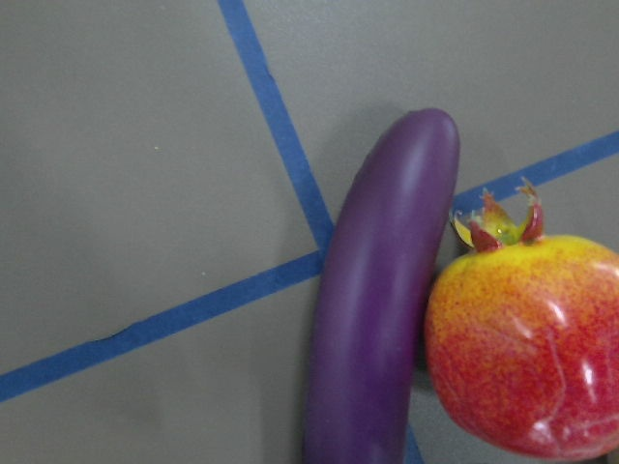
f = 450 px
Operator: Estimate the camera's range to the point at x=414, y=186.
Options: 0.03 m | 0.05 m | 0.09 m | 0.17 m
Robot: 0.17 m
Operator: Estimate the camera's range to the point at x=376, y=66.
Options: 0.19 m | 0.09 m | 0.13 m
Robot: 0.19 m
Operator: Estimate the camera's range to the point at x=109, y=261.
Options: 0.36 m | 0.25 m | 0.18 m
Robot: 0.18 m
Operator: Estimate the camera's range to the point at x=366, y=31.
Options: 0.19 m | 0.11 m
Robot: 0.19 m
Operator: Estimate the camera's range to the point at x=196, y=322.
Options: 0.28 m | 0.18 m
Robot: 0.18 m
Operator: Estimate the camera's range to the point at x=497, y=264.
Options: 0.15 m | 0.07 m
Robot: 0.15 m
